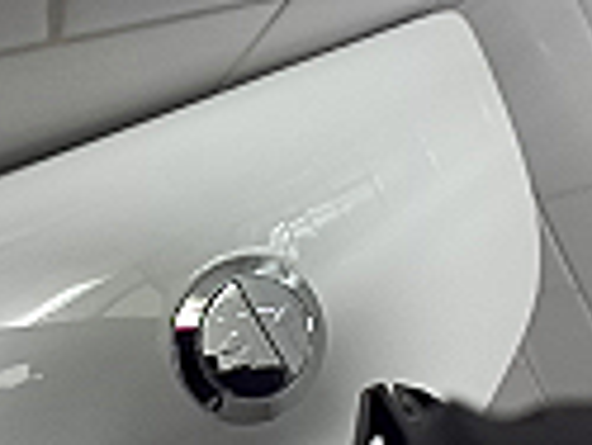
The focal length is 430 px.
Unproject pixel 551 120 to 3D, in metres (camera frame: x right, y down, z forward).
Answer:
(0.170, -0.068, 0.280)

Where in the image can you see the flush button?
(248, 333)

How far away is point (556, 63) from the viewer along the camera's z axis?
26.3 centimetres

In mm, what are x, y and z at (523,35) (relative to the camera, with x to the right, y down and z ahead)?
(146, -120, 271)

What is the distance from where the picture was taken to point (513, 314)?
0.221 metres

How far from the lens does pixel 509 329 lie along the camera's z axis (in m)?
0.216

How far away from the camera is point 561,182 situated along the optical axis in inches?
11.52

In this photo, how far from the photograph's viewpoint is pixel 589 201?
0.927 ft

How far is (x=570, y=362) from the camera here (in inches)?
13.73

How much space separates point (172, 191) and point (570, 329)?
332mm

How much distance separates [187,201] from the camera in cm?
17.3

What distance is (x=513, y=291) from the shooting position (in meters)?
0.230
